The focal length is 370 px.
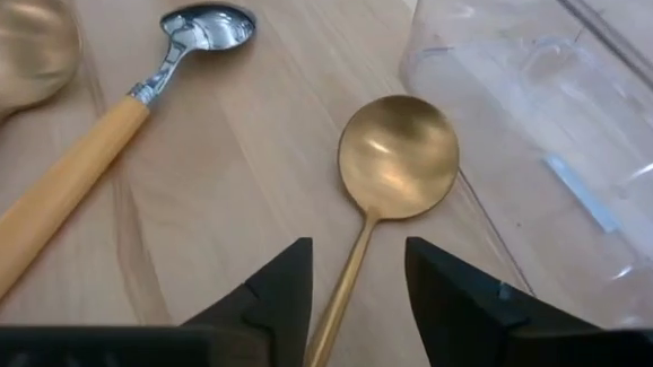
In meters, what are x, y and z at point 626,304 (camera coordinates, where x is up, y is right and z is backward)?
(-0.047, 0.118, -0.142)

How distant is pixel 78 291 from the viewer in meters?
0.118

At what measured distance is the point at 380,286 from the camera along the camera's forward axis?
0.133 meters

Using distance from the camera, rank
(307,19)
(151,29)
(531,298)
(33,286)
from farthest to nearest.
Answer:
(307,19) > (151,29) > (33,286) > (531,298)

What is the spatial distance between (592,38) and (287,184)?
231 mm

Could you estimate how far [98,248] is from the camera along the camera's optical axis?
0.126 m

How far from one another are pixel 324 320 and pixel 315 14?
172mm

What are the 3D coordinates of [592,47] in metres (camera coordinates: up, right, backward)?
(0.087, 0.171, -0.234)

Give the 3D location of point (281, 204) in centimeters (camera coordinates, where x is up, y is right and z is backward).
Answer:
(-0.9, -1.8, -14.5)

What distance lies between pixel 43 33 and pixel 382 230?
0.158 meters

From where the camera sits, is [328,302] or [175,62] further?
[175,62]

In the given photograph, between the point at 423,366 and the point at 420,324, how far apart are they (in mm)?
38

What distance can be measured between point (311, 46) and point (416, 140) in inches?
3.40

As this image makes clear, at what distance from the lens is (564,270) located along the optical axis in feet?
0.481

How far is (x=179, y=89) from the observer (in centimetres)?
17.0

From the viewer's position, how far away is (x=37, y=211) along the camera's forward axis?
0.409ft

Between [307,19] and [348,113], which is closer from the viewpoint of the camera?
[348,113]

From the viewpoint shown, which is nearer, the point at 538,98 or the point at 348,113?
the point at 348,113

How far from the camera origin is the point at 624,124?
0.649ft

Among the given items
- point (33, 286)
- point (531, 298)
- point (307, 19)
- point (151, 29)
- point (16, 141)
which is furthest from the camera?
point (307, 19)

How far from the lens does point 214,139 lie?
15.7cm

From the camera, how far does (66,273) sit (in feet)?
0.394

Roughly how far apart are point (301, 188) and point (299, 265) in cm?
6.9
